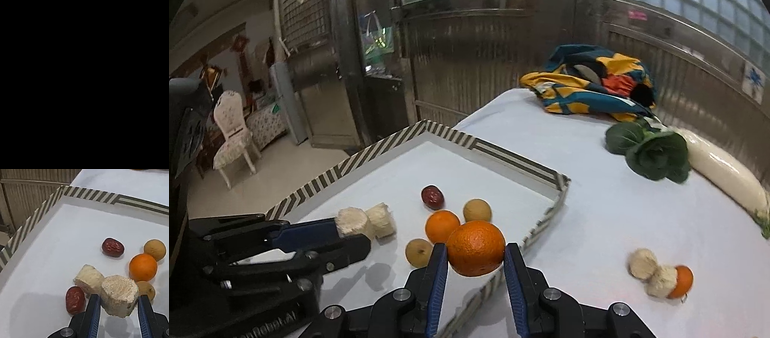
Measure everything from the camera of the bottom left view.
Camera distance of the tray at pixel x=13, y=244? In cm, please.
19.4 centimeters

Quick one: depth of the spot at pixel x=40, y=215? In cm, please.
23.4 centimeters

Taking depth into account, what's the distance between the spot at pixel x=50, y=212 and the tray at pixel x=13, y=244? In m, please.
0.089 meters

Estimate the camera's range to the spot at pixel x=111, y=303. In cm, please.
11.1 centimeters

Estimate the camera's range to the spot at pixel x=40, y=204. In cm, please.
96.1 centimeters

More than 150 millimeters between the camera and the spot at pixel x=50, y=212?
Yes

